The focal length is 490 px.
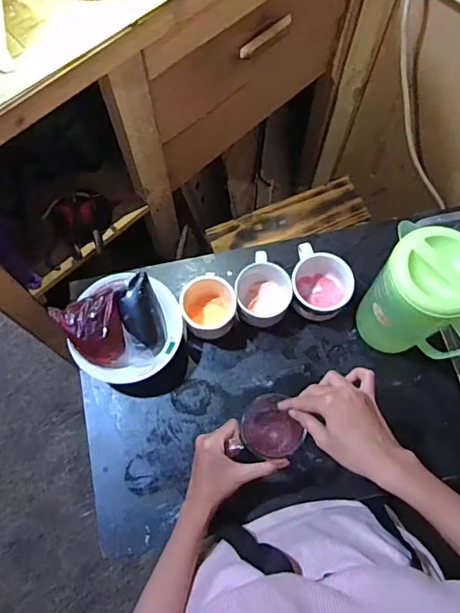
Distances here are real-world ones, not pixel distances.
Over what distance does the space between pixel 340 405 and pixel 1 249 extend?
21.75 inches

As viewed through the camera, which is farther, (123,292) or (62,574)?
(62,574)

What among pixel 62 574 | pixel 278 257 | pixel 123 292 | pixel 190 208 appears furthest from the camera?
pixel 62 574

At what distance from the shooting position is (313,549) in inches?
18.71

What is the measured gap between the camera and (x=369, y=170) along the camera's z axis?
3.588ft

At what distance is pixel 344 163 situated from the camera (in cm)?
111.9

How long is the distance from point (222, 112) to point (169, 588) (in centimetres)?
67.8

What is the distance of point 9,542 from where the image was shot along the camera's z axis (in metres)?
1.308

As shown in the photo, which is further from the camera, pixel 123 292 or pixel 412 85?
pixel 412 85

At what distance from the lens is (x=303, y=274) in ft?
2.470

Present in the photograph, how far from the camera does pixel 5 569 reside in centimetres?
130.1

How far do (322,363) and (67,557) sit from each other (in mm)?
1012

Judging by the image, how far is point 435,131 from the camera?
2.946 ft

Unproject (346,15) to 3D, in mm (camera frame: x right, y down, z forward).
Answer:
(198, -494, 836)

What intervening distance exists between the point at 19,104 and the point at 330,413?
1.490 ft

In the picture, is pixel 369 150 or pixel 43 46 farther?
pixel 369 150

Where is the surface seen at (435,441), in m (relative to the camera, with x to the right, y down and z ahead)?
(0.289, 0.190, 0.690)

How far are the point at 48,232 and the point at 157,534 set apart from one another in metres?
0.481

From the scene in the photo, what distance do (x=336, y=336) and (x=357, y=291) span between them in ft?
0.294

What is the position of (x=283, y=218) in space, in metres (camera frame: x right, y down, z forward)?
(0.099, -0.162, 0.902)

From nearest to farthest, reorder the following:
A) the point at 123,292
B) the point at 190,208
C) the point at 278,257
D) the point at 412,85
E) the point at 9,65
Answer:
1. the point at 9,65
2. the point at 123,292
3. the point at 278,257
4. the point at 412,85
5. the point at 190,208

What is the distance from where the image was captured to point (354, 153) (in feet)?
3.560

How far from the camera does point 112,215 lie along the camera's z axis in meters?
0.824
